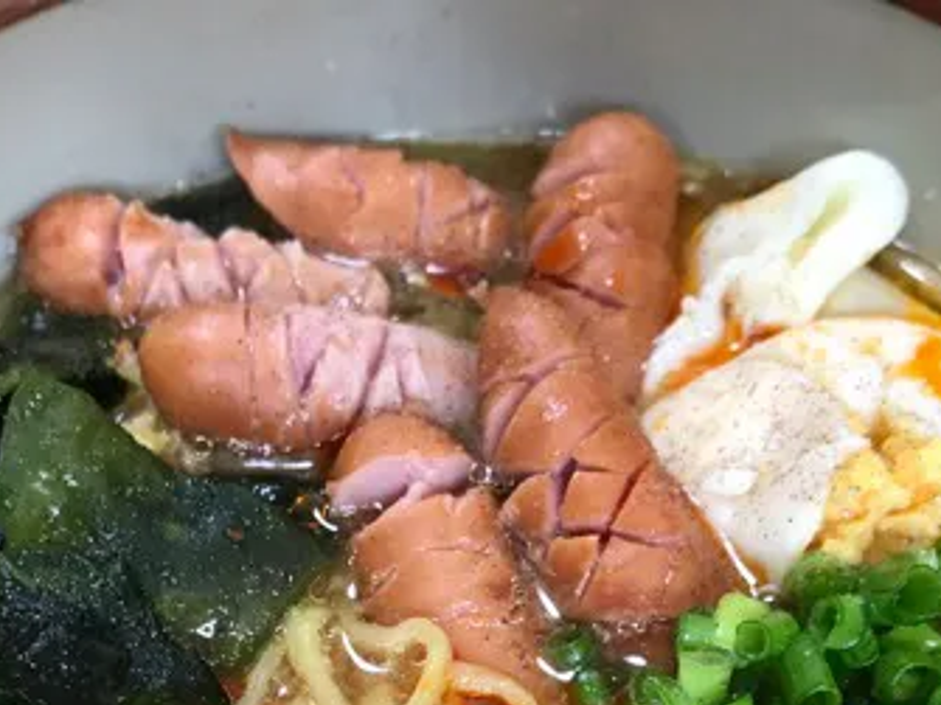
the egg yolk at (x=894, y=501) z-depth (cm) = 29.0
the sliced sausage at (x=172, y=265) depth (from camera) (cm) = 32.0
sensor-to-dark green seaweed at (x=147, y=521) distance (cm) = 29.1
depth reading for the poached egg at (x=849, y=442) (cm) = 29.6
